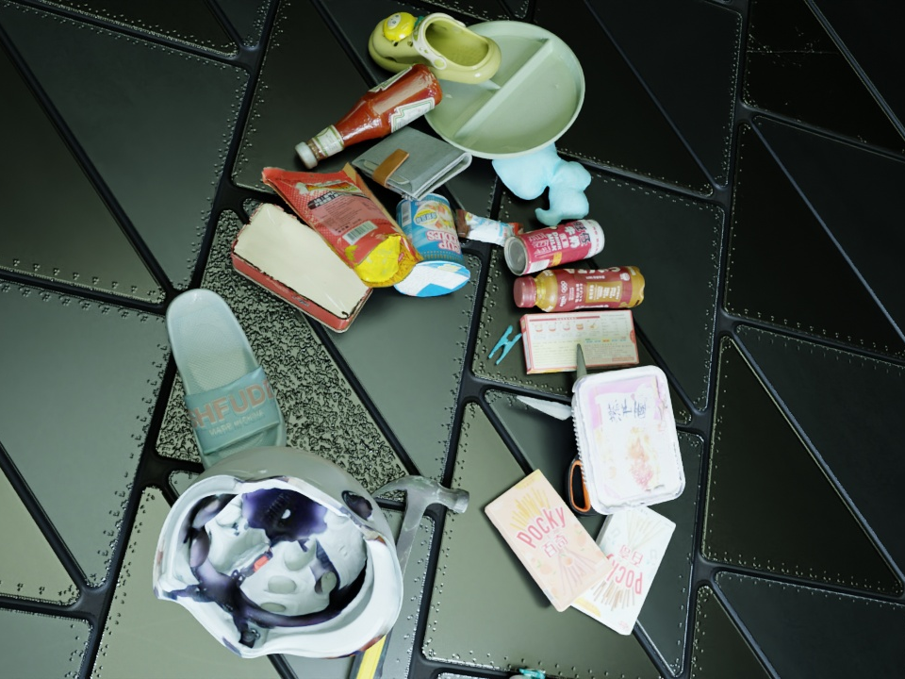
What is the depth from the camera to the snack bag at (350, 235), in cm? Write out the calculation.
Edges: (268, 167), (388, 287)
Physical size across the view ≈ 20.8 cm
Size in pixels = √((388 − 268)² + (287 − 167)²) = 170 px
Focal length ≈ 870 px
Distance = focal length × physical size / size in pixels = 870 × 20.8 / 170 = 106.4 cm
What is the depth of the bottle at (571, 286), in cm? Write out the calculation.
Edges: (513, 291), (645, 285)
Physical size across the view ≈ 17.9 cm
Size in pixels = √((645 − 513)² + (291 − 285)²) = 132 px
Distance = focal length × physical size / size in pixels = 870 × 17.9 / 132 = 118.0 cm
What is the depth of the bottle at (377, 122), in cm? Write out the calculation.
Edges: (301, 159), (437, 78)
Physical size across the view ≈ 20.8 cm
Size in pixels = √((437 − 301)² + (159 − 78)²) = 158 px
Distance = focal length × physical size / size in pixels = 870 × 20.8 / 158 = 114.5 cm
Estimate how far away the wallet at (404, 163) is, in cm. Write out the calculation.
Edges: (351, 163), (472, 157)
Physical size across the view ≈ 15.8 cm
Size in pixels = √((472 − 351)² + (163 − 157)²) = 121 px
Distance = focal length × physical size / size in pixels = 870 × 15.8 / 121 = 113.6 cm
